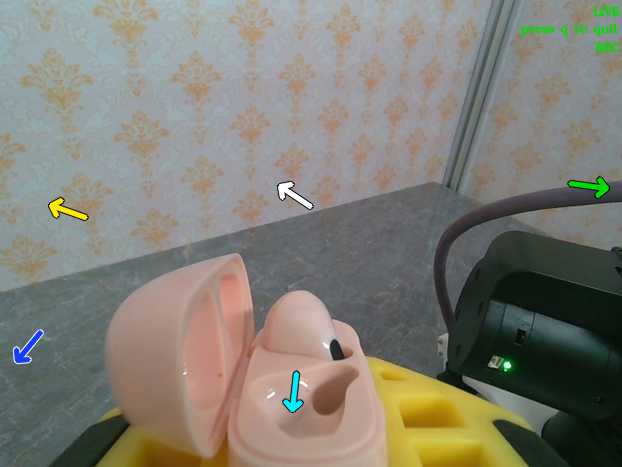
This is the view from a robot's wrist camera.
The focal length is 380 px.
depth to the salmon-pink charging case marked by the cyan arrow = 6.1 centimetres
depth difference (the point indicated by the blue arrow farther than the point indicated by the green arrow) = 22.1 centimetres
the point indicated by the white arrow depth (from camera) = 59.6 centimetres
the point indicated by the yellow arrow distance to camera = 42.2 centimetres
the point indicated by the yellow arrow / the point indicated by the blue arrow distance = 16.5 centimetres
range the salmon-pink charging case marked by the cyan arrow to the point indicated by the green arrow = 13.8 centimetres
